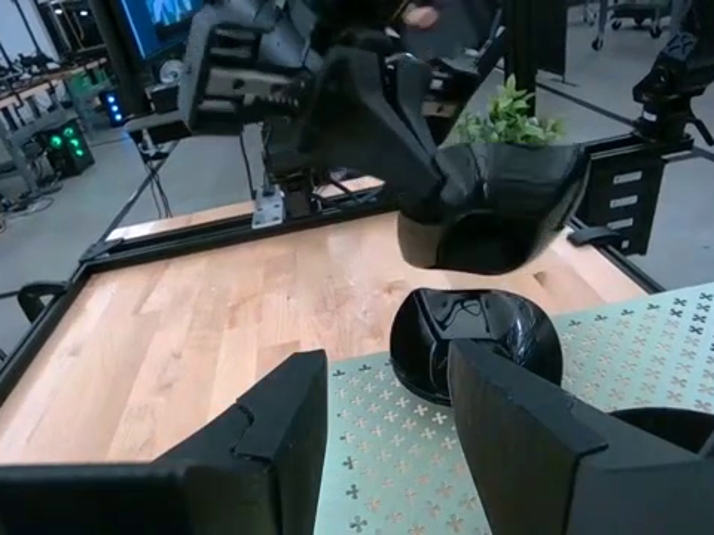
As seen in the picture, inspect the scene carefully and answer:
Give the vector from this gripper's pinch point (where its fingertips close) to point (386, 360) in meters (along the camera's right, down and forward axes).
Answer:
(0.012, 0.037, 0.185)

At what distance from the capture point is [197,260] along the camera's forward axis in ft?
2.48

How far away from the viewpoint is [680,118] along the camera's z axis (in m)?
0.78

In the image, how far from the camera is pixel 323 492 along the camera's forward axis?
0.22 metres

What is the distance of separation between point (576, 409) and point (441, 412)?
7.44 inches

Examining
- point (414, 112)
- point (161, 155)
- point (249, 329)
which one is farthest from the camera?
point (161, 155)

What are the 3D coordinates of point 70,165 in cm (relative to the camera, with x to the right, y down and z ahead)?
(-299.3, -106.4, 489.7)

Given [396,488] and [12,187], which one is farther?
[12,187]

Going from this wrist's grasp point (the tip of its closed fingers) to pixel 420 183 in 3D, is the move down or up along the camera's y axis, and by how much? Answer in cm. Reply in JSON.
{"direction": "up", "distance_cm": 6.0}

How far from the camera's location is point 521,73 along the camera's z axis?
0.70 metres

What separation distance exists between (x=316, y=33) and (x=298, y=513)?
237 millimetres

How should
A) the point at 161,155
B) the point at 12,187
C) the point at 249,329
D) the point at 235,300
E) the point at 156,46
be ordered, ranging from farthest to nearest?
the point at 12,187 → the point at 161,155 → the point at 156,46 → the point at 235,300 → the point at 249,329

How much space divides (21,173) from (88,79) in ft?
5.05

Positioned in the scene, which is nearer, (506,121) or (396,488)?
(396,488)

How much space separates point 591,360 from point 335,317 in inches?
13.45

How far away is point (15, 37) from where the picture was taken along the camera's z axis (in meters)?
4.71

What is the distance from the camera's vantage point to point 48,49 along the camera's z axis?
4.93 metres

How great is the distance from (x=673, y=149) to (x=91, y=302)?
0.95 metres

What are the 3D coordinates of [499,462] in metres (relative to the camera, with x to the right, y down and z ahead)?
(0.024, 0.033, 0.080)

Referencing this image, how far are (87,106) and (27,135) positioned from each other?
965 mm

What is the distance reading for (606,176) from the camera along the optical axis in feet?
2.64

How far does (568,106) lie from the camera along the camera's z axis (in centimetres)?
379.8

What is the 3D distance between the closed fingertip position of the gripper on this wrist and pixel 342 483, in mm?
141

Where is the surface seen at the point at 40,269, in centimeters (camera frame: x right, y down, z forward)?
(-205.9, 1.5, 303.6)

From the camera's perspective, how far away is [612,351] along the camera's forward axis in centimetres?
27.0

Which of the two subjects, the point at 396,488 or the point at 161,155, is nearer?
the point at 396,488

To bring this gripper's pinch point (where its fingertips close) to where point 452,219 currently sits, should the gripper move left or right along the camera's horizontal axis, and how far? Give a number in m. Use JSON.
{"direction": "right", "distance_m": 0.042}
